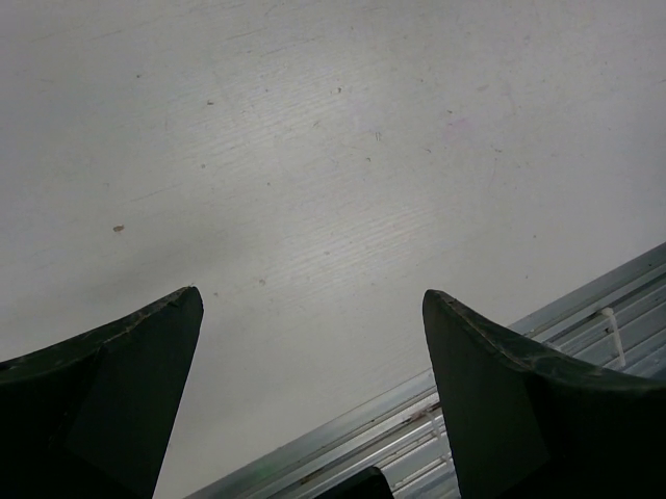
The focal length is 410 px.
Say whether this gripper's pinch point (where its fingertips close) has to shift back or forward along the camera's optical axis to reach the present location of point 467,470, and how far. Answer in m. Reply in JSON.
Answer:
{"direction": "back", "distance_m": 0.046}

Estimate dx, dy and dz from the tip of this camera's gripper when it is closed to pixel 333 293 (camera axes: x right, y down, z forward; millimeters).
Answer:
(12, 15, 175)

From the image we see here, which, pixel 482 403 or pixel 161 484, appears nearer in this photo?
pixel 482 403

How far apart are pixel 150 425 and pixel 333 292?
8.72 inches

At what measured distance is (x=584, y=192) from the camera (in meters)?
0.378

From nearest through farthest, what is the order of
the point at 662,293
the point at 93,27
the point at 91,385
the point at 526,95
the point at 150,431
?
the point at 91,385 < the point at 150,431 < the point at 93,27 < the point at 526,95 < the point at 662,293

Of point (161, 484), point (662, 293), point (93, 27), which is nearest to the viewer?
point (93, 27)

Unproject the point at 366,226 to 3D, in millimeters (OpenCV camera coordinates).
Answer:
(33, -22, 324)

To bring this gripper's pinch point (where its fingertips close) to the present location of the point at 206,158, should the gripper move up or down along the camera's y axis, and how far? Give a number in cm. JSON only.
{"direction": "up", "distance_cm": 8.3}

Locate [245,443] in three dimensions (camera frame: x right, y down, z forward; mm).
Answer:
(-63, 150, 322)

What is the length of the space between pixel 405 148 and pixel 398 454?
0.878ft

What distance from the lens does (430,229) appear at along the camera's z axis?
1.115 ft

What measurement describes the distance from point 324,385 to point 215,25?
0.278 meters

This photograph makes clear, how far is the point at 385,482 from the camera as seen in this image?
0.360 meters

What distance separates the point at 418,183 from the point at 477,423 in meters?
0.257

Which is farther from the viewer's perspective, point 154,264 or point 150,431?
point 154,264

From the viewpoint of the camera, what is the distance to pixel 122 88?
264mm

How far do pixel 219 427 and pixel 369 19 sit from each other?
1.083 ft

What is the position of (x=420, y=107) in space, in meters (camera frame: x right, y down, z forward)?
(0.076, -0.116, 0.323)

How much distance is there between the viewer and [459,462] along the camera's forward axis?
0.110m

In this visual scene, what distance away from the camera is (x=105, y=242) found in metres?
0.275

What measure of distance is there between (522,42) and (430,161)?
0.428ft

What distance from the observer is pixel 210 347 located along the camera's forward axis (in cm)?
30.4

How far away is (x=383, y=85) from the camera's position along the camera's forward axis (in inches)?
12.27

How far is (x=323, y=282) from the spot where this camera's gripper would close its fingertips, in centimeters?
17.1

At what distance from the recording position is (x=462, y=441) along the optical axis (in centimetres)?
10.8

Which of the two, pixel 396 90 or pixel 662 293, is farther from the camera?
pixel 662 293
